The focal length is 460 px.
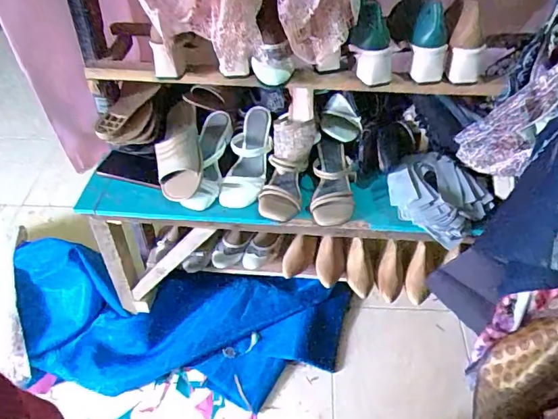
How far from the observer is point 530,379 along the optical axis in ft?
2.144

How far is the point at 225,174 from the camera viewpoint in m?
0.972

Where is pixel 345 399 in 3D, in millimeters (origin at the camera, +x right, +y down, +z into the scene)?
(183, 520, 1251)

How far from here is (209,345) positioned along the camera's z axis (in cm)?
129.9

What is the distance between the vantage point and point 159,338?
4.210 feet

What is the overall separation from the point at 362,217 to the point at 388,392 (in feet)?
2.035

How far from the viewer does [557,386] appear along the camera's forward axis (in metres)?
0.651

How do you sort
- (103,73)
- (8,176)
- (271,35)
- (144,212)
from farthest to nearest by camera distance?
(8,176), (144,212), (103,73), (271,35)

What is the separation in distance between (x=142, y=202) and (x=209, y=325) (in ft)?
1.702

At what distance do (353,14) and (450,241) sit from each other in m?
0.443

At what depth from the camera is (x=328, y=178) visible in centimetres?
91.0

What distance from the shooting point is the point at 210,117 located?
0.958 meters

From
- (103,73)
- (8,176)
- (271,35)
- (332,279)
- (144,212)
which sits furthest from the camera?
(8,176)

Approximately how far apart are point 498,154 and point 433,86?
16.5cm

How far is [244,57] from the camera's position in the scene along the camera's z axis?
70.5cm

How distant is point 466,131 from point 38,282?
118.0cm

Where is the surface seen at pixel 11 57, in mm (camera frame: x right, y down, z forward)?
(-1330, -755, 2269)

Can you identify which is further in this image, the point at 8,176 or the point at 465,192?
the point at 8,176

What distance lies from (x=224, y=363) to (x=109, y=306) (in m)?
0.357

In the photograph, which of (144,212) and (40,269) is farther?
(40,269)

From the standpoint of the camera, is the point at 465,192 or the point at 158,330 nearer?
the point at 465,192

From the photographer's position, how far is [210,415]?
4.010 feet

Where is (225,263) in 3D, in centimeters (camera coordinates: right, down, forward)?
(-14.5, 14.9, 124.7)
